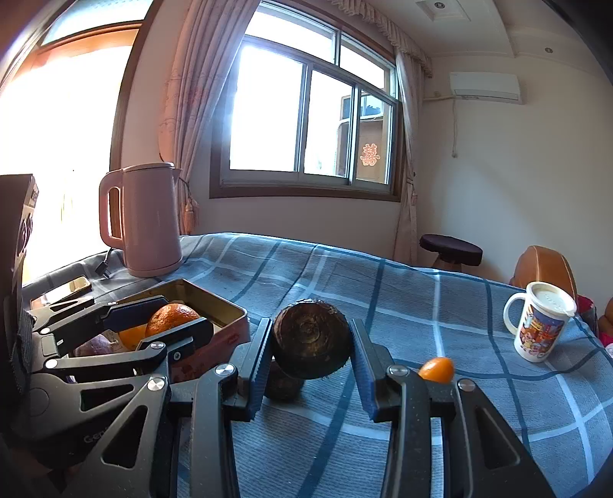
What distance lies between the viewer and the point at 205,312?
0.30 metres

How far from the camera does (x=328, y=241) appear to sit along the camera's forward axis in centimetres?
176.1

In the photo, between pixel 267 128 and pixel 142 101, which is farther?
pixel 267 128

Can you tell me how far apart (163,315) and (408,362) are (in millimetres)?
253

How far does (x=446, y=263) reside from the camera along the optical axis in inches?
70.27

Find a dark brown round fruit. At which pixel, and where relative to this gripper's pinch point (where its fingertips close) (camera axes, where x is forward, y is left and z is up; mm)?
(310, 339), offset (-27, 0, 2)

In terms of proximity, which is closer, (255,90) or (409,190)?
(255,90)

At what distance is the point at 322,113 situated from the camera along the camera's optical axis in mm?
1492

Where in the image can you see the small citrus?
(437,370)

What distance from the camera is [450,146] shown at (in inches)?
74.91

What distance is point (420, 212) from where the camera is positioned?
2347mm

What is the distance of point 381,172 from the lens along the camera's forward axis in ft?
6.97

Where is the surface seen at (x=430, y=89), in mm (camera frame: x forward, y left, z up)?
(1820, -1356, 1954)

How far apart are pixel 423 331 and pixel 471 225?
88.23 inches

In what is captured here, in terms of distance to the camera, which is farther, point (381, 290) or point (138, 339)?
point (381, 290)

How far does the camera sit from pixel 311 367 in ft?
0.32

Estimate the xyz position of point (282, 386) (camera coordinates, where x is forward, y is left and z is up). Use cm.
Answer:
(18.2, 2.3, -10.5)

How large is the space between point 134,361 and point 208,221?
1203 mm

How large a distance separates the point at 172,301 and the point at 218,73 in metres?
1.12

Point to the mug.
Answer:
(538, 326)
